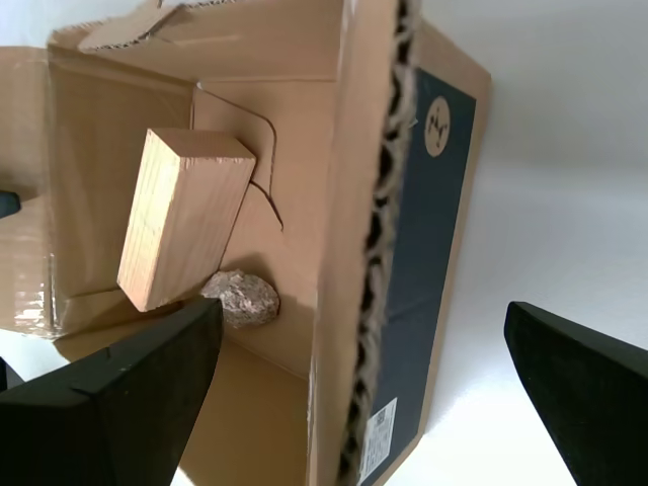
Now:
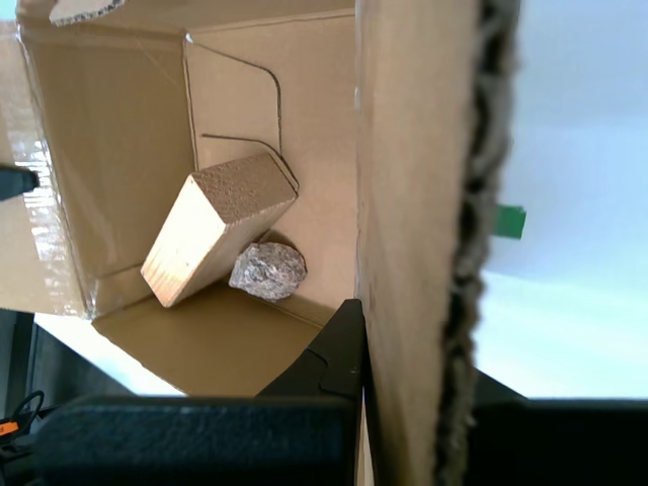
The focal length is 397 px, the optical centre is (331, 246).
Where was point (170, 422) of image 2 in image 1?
on the gripper
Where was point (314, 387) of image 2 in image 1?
on the gripper
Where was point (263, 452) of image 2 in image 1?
on the gripper
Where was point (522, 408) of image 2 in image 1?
on the gripper
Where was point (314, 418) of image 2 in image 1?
on the gripper
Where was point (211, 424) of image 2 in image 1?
on the gripper
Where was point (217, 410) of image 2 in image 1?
on the gripper
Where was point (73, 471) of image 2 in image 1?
on the gripper
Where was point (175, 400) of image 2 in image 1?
on the gripper
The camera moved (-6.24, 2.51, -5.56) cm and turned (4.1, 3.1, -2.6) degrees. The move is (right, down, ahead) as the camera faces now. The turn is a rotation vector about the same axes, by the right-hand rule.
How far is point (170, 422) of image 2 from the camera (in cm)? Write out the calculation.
Same point in image 1: it moves with the camera, so can't triangulate
Estimated depth ≈ 3.5 cm
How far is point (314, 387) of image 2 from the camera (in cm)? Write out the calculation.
Same point in image 1: it moves with the camera, so can't triangulate
Estimated depth ≈ 6.0 cm
